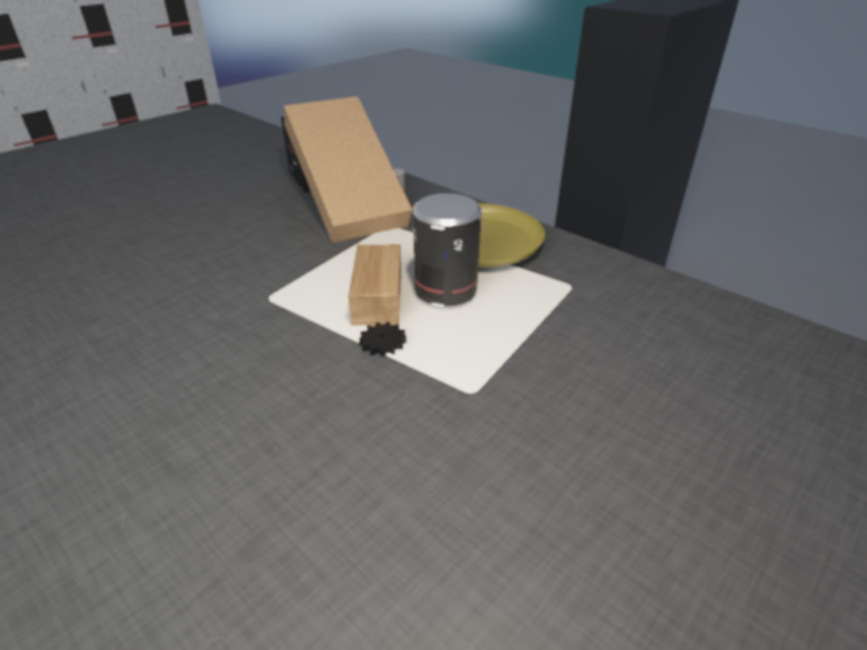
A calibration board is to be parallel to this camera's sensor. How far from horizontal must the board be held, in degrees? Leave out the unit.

53

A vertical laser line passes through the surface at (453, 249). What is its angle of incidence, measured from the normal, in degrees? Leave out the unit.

90

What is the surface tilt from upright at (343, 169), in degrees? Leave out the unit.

63

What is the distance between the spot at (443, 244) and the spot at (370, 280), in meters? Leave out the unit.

0.090

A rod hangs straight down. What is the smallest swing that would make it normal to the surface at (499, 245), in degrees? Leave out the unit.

0

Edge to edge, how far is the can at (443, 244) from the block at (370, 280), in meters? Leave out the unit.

0.016

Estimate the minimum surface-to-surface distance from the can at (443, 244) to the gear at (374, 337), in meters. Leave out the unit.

0.054

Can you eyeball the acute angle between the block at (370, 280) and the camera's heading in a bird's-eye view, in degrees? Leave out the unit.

1

